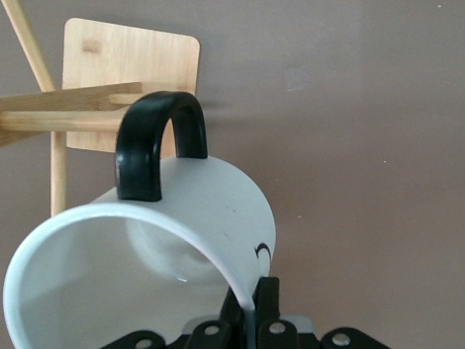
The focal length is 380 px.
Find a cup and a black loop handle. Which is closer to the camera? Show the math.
Cup: at (149, 256), depth ≈ 21.1 cm
Black loop handle: at (139, 144), depth ≈ 12.8 cm
Comparison: 12.8 < 21.1
Closer to the camera: black loop handle
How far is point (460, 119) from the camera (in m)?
0.543
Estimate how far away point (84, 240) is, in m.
0.166
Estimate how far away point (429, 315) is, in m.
0.607
